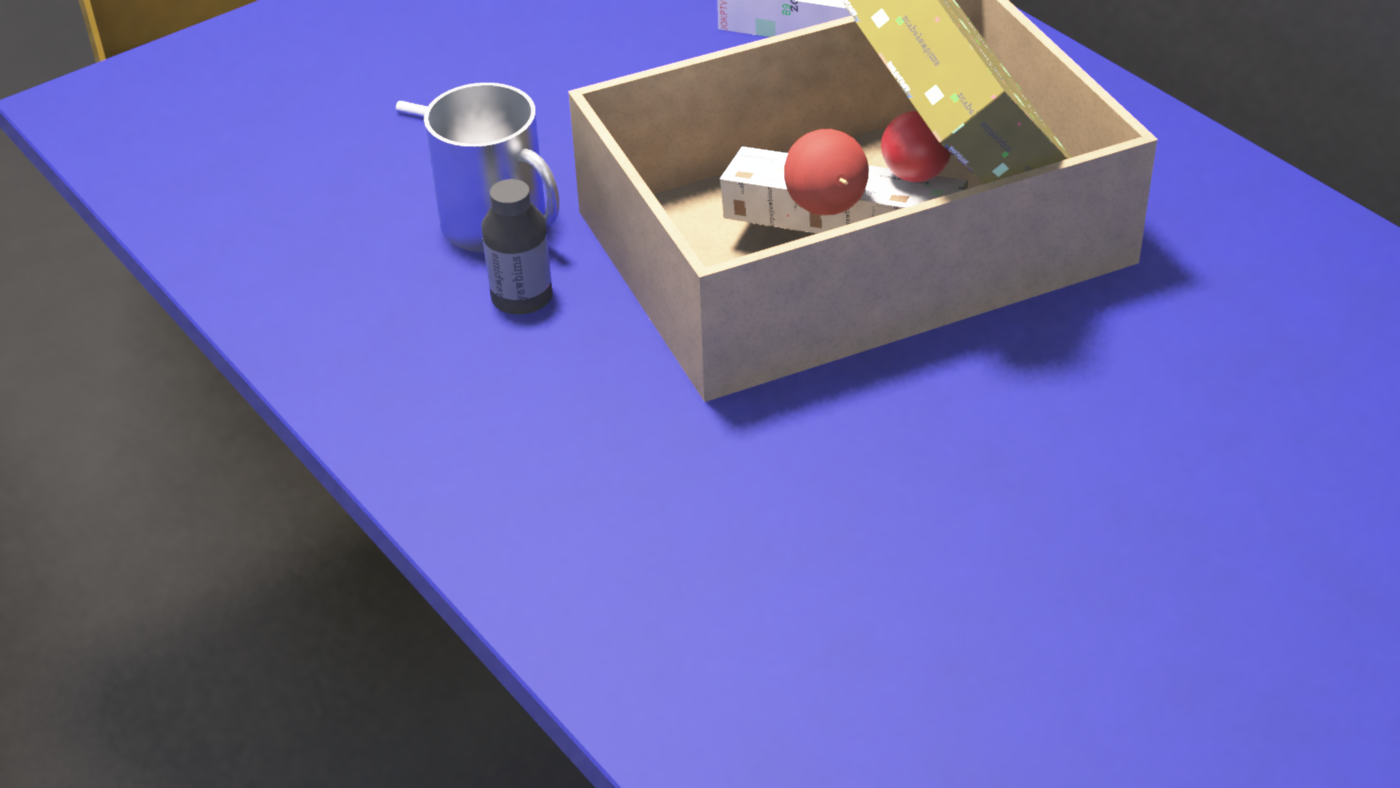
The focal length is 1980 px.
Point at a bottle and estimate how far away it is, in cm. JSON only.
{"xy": [516, 250], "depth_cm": 151.8}
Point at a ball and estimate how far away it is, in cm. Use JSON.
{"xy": [913, 149], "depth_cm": 150.6}
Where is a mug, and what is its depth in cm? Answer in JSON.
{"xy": [485, 162], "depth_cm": 156.1}
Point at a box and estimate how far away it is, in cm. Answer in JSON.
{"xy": [958, 86], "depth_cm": 141.1}
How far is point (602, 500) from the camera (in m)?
1.407
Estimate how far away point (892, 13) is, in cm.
145.8
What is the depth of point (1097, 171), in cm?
149.9
